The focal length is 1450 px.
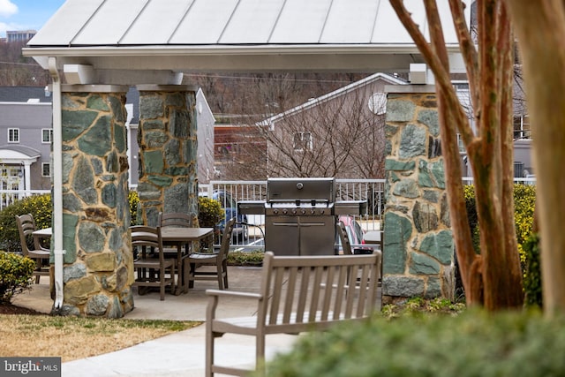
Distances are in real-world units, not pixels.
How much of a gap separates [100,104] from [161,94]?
18.6ft

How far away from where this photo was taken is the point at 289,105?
1569 inches

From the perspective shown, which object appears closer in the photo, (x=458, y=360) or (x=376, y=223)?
(x=458, y=360)

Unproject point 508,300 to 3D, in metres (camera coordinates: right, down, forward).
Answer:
(1.17, 0.58, 7.52)

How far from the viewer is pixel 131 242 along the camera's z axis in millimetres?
15464

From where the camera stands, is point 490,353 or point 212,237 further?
point 212,237

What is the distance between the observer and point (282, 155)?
3486 centimetres

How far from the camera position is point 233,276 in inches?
775

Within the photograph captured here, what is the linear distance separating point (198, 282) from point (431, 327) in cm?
1496

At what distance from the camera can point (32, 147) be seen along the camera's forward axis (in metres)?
75.7

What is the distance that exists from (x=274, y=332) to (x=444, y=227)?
593cm

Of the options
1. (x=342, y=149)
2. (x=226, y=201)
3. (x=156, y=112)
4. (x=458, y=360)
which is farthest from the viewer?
(x=342, y=149)

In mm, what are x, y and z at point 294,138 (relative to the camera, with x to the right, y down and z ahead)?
(285, -1205, 34803)

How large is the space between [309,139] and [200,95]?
21.4 meters

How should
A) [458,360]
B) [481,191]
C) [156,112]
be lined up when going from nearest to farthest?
[458,360] < [481,191] < [156,112]

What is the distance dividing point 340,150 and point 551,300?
1208 inches

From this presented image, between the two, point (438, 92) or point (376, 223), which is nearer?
point (438, 92)

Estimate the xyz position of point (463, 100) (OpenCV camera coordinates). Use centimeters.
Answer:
(470, -230, 3786)

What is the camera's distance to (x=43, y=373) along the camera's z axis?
33.4ft

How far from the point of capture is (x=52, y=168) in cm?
1461

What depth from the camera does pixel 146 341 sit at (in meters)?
12.3

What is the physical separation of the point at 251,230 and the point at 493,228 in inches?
966

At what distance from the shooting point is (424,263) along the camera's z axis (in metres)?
14.0
